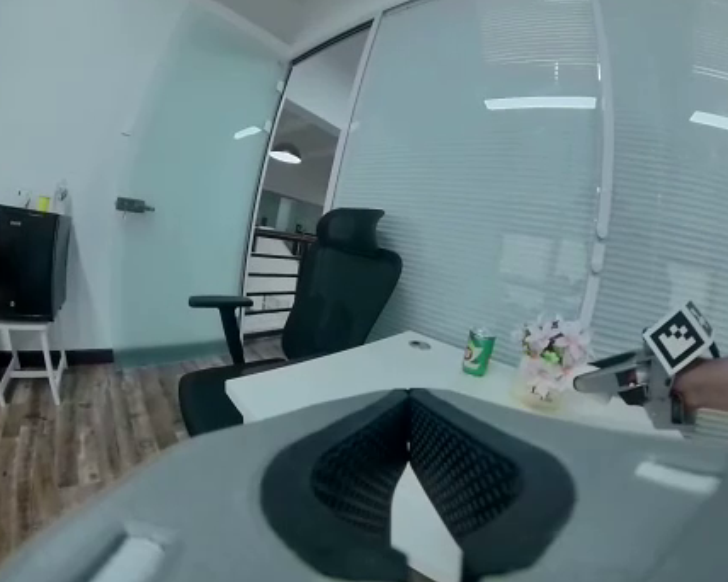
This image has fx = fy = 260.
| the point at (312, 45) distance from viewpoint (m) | 1.43 |
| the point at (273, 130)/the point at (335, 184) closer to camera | point at (335, 184) |
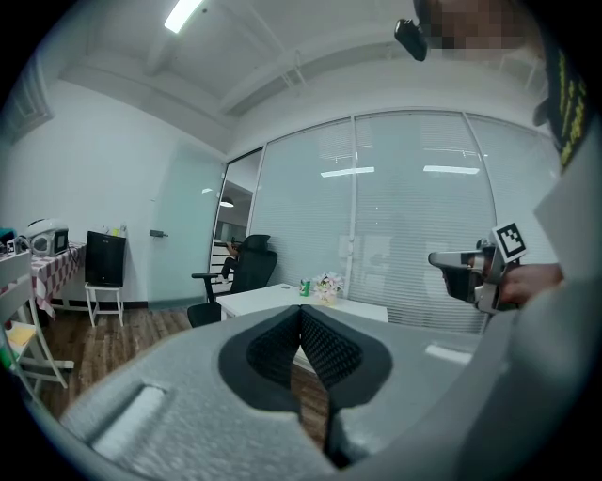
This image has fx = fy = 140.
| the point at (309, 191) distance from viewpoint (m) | 1.26 |
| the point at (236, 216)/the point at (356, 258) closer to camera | point at (356, 258) |
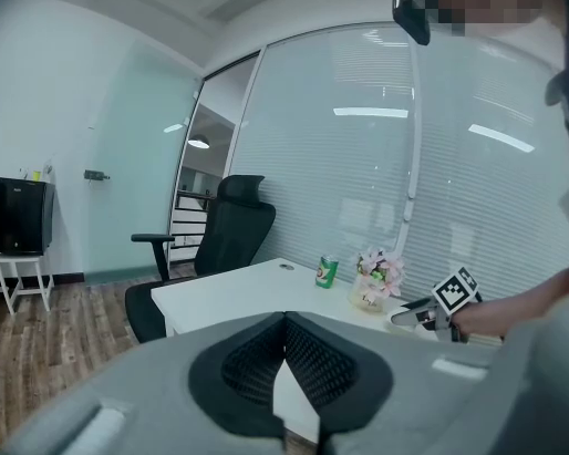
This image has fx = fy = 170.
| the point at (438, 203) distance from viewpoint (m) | 0.55 |
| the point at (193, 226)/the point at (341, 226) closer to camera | point at (341, 226) |
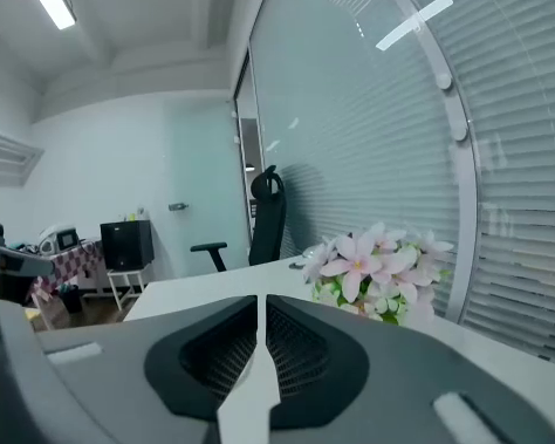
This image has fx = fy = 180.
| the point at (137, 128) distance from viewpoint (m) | 1.61 |
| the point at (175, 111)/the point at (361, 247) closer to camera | point at (361, 247) |
